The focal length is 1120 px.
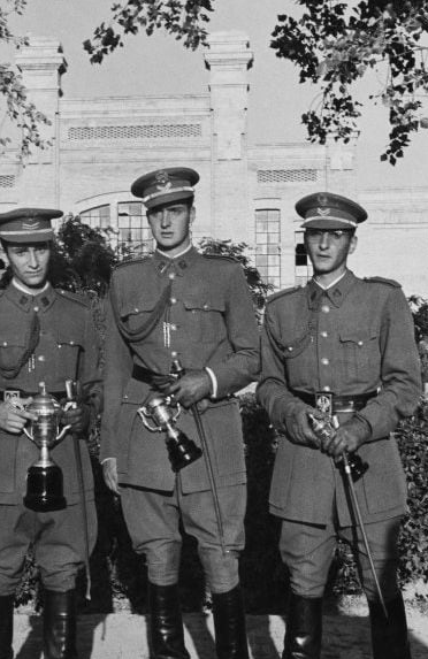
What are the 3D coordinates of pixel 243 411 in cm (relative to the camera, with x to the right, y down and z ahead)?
(19, 52, 714)

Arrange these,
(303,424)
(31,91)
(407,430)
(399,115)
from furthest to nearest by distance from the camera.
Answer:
1. (31,91)
2. (399,115)
3. (407,430)
4. (303,424)

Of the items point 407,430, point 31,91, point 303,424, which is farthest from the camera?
point 31,91

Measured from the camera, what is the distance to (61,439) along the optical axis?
15.5 ft

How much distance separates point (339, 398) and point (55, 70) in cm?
3057

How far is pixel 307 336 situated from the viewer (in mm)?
4667

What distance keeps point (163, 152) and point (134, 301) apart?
29066 millimetres

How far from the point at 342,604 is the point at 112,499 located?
5.20 feet

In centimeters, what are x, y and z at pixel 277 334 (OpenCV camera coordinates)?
(27, 2, 479)

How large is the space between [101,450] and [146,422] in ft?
1.00

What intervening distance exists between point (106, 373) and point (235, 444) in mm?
654

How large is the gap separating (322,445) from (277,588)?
282 centimetres

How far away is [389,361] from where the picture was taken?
4586 millimetres

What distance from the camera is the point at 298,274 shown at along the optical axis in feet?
110

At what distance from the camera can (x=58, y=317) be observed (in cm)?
485

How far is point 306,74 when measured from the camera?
38.9ft

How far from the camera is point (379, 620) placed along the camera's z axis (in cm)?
448

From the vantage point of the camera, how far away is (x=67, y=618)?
4.72m

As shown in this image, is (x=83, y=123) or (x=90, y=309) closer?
(x=90, y=309)

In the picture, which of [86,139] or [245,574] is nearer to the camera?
[245,574]

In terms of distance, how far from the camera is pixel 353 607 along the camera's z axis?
276 inches

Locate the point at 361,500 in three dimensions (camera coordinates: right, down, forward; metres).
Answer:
(0.59, 0.69, 4.51)
